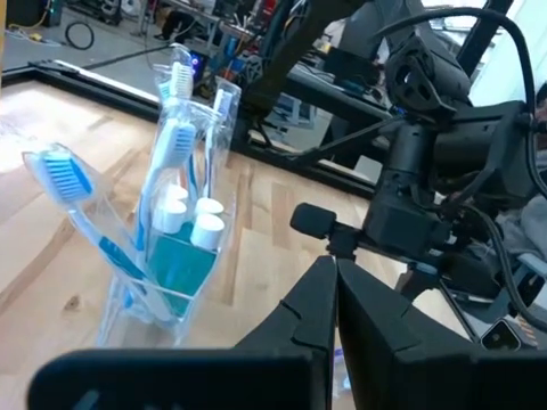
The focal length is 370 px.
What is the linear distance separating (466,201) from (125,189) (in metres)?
0.395

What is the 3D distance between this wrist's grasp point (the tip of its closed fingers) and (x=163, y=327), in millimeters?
245

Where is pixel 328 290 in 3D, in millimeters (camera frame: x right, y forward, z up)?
(12, 81, -19)

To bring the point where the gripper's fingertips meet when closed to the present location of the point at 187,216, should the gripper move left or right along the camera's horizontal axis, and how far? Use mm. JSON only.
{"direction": "left", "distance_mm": 89}

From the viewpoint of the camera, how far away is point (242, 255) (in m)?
0.446

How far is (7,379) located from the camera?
0.245m

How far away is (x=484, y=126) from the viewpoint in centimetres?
29.1

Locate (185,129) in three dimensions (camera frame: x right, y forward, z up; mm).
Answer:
(-46, 196, 39)

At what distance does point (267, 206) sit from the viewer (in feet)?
1.928

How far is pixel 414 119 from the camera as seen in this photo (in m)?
0.342

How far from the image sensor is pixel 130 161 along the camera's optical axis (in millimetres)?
558

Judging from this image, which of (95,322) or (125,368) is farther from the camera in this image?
(95,322)

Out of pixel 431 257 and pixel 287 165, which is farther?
pixel 287 165

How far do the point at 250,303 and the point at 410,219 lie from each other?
0.600 feet

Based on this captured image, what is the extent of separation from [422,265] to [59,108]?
0.607 metres

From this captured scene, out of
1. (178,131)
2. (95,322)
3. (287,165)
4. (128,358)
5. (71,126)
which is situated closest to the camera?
(128,358)

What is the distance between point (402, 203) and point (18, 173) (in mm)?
414

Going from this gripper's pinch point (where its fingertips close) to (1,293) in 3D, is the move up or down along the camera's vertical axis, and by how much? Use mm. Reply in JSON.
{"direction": "down", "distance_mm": 47}

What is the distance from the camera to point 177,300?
275mm

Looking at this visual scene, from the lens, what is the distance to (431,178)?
330mm

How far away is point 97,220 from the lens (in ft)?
0.666

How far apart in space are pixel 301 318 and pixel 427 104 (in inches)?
11.85

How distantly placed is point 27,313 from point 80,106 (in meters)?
0.477

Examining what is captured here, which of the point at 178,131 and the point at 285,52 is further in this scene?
the point at 285,52

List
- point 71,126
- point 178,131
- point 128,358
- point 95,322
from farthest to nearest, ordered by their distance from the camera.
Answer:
point 71,126 → point 95,322 → point 178,131 → point 128,358

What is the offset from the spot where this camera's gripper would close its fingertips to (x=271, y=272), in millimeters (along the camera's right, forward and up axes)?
(-20, 329, -60)

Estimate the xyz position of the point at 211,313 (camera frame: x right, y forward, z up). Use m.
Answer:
(-0.058, 0.350, -0.102)
